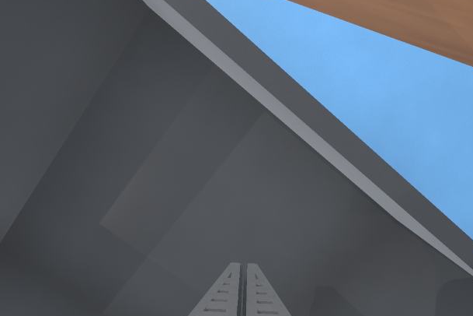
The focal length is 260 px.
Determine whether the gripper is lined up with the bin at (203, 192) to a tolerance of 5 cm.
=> Yes.
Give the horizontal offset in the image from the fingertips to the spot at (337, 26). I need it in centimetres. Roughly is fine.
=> Right 5 cm.
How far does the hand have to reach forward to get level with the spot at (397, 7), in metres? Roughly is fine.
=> About 0.06 m.
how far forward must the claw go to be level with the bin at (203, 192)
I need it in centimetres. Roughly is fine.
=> About 6 cm.
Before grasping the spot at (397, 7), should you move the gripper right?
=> Yes.
